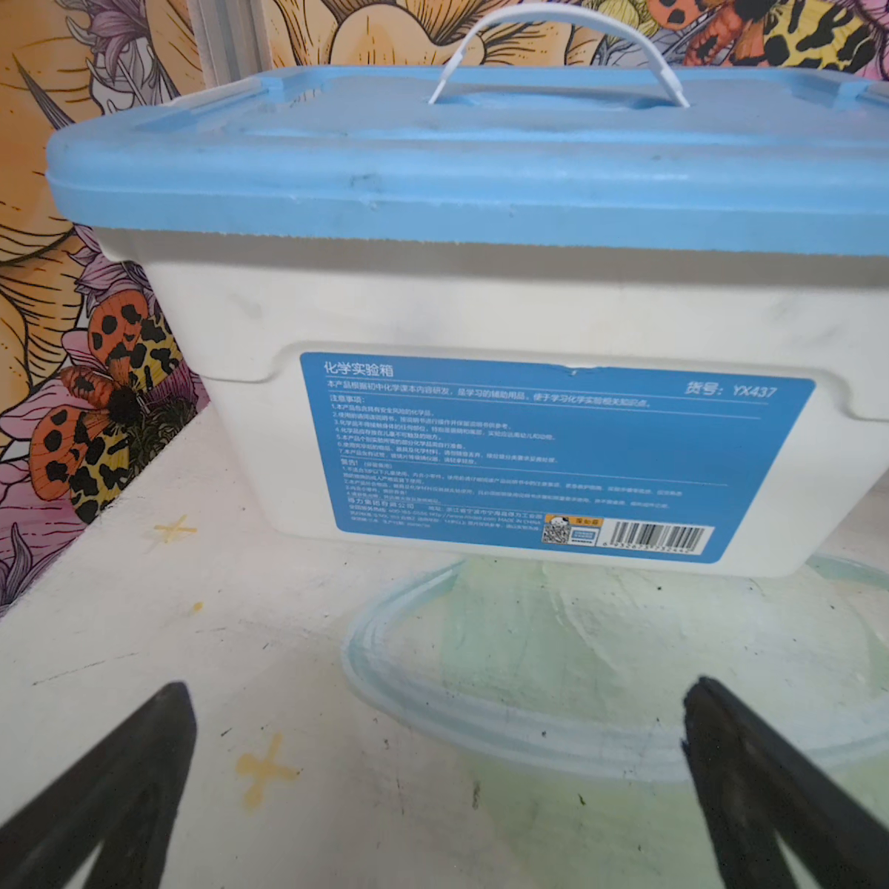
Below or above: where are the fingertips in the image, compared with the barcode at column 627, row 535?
below
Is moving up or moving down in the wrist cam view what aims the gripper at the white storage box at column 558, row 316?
up
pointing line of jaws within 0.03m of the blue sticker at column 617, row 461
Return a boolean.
false
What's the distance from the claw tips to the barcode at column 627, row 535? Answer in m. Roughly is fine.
about 0.15m
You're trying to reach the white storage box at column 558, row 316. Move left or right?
right
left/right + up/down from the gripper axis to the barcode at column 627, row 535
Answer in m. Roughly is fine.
right: 0.08m, down: 0.05m
